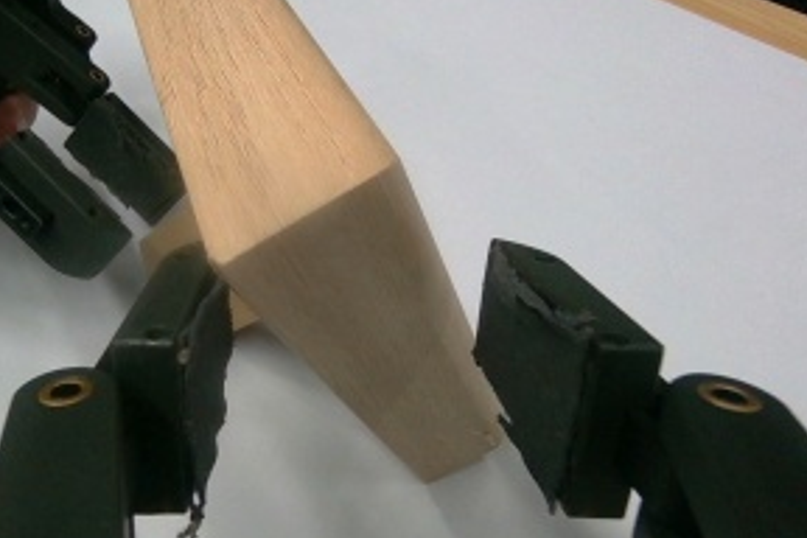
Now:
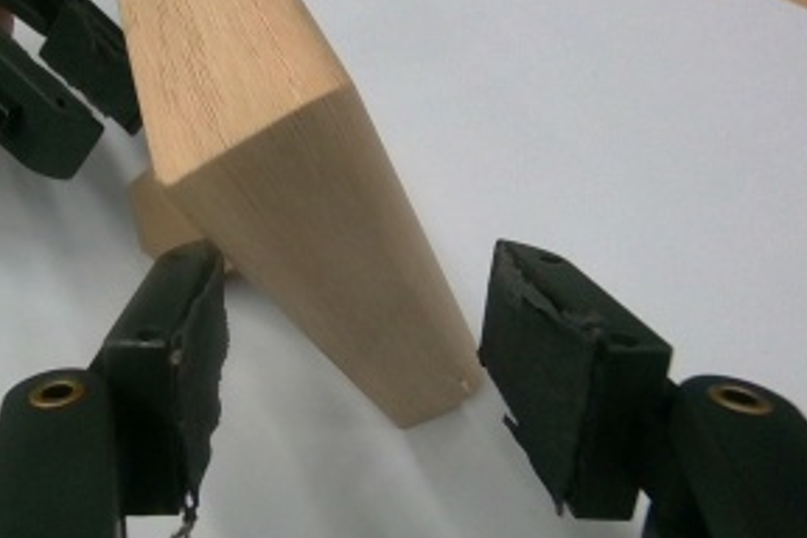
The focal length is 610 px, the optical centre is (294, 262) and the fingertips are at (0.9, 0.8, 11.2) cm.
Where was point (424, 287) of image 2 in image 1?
[457, 346]
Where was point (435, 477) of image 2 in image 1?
[460, 533]
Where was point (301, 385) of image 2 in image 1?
[321, 438]
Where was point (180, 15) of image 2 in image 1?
[219, 87]
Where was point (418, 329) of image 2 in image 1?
[450, 386]
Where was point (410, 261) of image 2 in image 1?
[447, 321]
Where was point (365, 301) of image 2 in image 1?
[403, 363]
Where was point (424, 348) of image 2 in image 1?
[453, 405]
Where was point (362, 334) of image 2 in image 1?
[392, 392]
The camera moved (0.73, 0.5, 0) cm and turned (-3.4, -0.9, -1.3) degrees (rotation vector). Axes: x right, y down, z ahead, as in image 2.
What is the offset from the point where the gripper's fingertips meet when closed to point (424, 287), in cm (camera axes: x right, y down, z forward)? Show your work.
Same point in image 1: (457, 346)
Lens distortion: small
Without the rotation = (457, 346) rotated by (3.4, 0.9, 1.3) degrees = (465, 313)
Shift in x = 465 - 424 = 41 px
Pixels from centre = 465 - 294 = 171 px
Depth = (focal length · move right - pixels from centre · move ahead) / shift = (610 · 0.73 - 171 · 0) / 41 = (445.3 - 0) / 41 = 445.3 / 41 = 10.9 cm
Right of the camera = (x - centre x) · depth / focal length = (424 - 294) · 10.9 / 610 = 2.3 cm
Down from the camera = (y - centre y) · depth / focal length = (287 - 262) · 10.9 / 610 = 0.4 cm
From the fingertips = (right, down, depth) - fingertips = (2.3, 0.4, 10.9) - (0.9, 0.8, 11.2) = (1.4, -0.4, -0.3) cm
Between the fingers? yes
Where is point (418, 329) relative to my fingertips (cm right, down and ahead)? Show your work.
Same point in image 1: (450, 386)
Lens distortion: small
Without the rotation = (450, 386) rotated by (3.4, 0.9, 1.3) degrees = (456, 353)
Shift in x = 456 - 418 = 38 px
Pixels from centre = 456 - 294 = 162 px
Depth = (focal length · move right - pixels from centre · move ahead) / shift = (610 · 0.73 - 162 · 0) / 38 = (445.3 - 0) / 38 = 445.3 / 38 = 11.7 cm
Right of the camera = (x - centre x) · depth / focal length = (418 - 294) · 11.7 / 610 = 2.4 cm
Down from the camera = (y - centre y) · depth / focal length = (329 - 262) · 11.7 / 610 = 1.3 cm
From the fingertips = (right, down, depth) - fingertips = (2.4, 1.3, 11.7) - (0.9, 0.8, 11.2) = (1.5, 0.5, 0.5) cm
Between the fingers? yes
